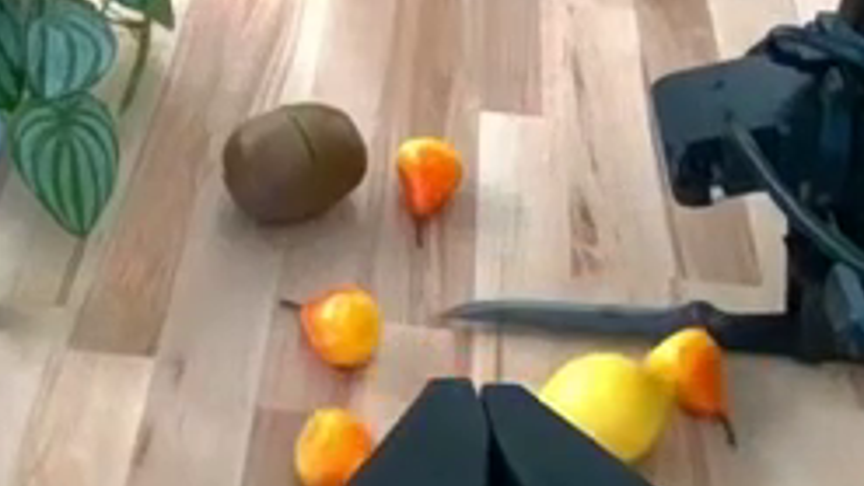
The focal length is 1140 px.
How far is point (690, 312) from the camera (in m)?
0.50
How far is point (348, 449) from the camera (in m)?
0.43
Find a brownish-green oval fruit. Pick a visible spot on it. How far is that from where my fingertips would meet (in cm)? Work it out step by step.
Where the fingertips would meet: pixel (482, 455), depth ~ 11.0 cm
Brownish-green oval fruit: pixel (295, 159), depth ~ 50.4 cm
Ahead = object depth - fingertip depth = 50.4 - 11.0 = 39.4 cm
Right of the fingertips ~ -4.7 cm
Down from the fingertips ~ -6.3 cm
Total distance = sqrt(ahead**2 + right**2 + down**2) = sqrt(39.4**2 + (-4.7)**2 + (-6.3)**2) = 40.2 cm
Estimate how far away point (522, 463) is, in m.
0.09
